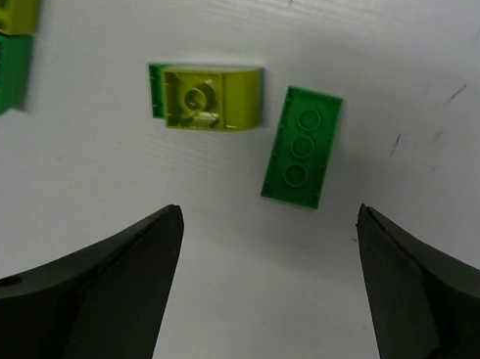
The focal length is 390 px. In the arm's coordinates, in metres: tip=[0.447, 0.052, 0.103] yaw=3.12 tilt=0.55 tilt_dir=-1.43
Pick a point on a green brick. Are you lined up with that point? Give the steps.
Green brick: pixel (2, 57)
Where the gripper would land: (286, 163)
Offset right in the image: about -0.159 m
Offset up in the image: about 0.054 m
Image right, in the arm's axes = (cos(yaw), sin(yaw)) = (cos(3.12), sin(3.12)) = (-1.000, 0.022)
Image up, in the arm's axes = (-sin(yaw), cos(yaw)) = (-0.022, -1.000)
Move = offset right * image right + offset up * image up = -0.159 * (-1.000, 0.022) + 0.054 * (-0.022, -1.000) = (0.158, -0.057) m
New position = tip + move = (0.447, 0.052) + (0.158, -0.057) = (0.605, -0.005) m
Distance to move = sqrt(0.158^2 + (-0.057)^2) = 0.168 m
Lined up (within 0.02 m)? 0.168 >= 0.02, so no
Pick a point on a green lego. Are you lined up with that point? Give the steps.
Green lego: pixel (302, 146)
Where the gripper would land: (286, 163)
Offset right in the image: about 0.009 m
Offset up in the image: about 0.008 m
Image right, in the arm's axes = (cos(yaw), sin(yaw)) = (cos(3.12), sin(3.12)) = (-1.000, 0.022)
Image up, in the arm's axes = (-sin(yaw), cos(yaw)) = (-0.022, -1.000)
Move = offset right * image right + offset up * image up = 0.009 * (-1.000, 0.022) + 0.008 * (-0.022, -1.000) = (-0.009, -0.008) m
New position = tip + move = (0.447, 0.052) + (-0.009, -0.008) = (0.438, 0.044) m
Distance to move = sqrt((-0.009)^2 + (-0.008)^2) = 0.012 m
Lined up (within 0.02 m)? 0.012 < 0.02, so yes
